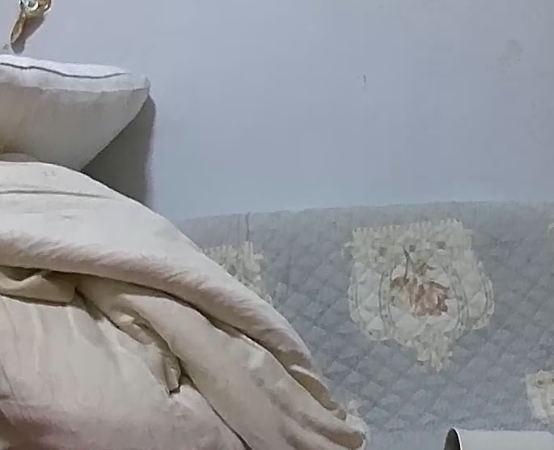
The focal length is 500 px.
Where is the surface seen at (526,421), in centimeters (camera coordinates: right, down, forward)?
(29.3, 22.3, 49.7)

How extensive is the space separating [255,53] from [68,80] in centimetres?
33.5

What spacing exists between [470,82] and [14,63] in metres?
0.650

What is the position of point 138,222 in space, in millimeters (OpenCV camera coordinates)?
(-123, -7, 435)

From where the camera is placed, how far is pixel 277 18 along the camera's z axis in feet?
2.665

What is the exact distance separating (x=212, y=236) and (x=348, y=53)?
1.216 feet

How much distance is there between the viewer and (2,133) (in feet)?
1.563

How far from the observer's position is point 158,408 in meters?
0.299

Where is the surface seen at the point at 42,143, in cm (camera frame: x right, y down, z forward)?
(-28.3, -11.1, 55.2)

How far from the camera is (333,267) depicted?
0.636 meters

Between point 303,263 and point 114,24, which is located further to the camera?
point 114,24

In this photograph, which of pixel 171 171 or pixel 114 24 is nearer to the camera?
pixel 171 171

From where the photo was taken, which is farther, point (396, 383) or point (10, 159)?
point (396, 383)

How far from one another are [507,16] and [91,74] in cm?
66.9

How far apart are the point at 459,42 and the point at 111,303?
0.685 m

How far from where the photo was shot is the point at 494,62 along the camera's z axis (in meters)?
0.747

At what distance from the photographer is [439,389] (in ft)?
1.792

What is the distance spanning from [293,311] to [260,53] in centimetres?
44.3

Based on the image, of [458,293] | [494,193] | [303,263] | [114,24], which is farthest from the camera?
[114,24]

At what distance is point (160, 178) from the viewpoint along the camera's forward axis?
792 millimetres

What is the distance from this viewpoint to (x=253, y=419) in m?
0.352

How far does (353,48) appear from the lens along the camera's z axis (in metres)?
0.782

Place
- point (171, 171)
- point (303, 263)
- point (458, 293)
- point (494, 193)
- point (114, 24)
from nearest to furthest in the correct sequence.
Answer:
point (458, 293) → point (303, 263) → point (494, 193) → point (171, 171) → point (114, 24)
